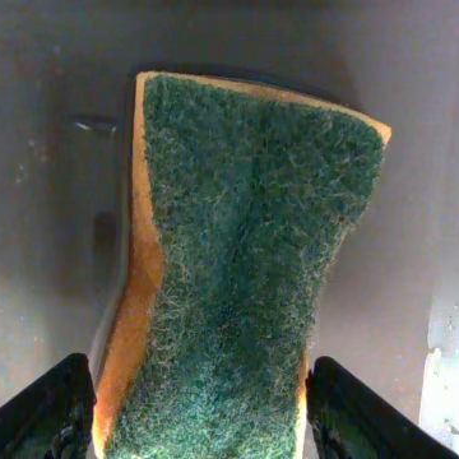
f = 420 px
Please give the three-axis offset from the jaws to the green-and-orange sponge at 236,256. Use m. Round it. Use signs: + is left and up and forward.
[-0.01, 0.03, 0.01]
